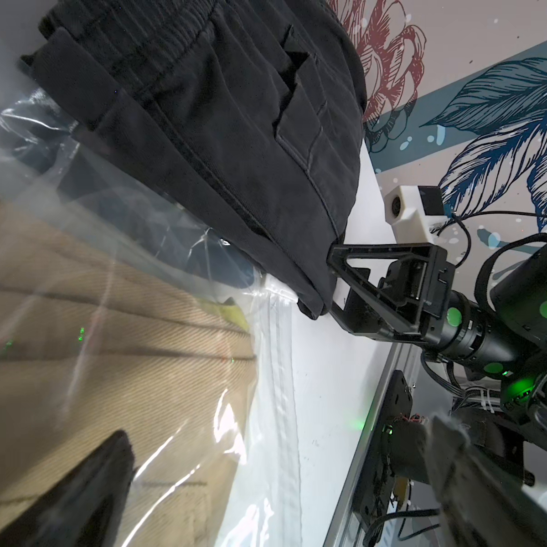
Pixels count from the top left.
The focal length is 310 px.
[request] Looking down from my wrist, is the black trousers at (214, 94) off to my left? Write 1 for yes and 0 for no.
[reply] 1
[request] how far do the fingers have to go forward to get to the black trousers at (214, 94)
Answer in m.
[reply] 0.131 m.
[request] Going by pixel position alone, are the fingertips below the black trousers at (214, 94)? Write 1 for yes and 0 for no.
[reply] 1.
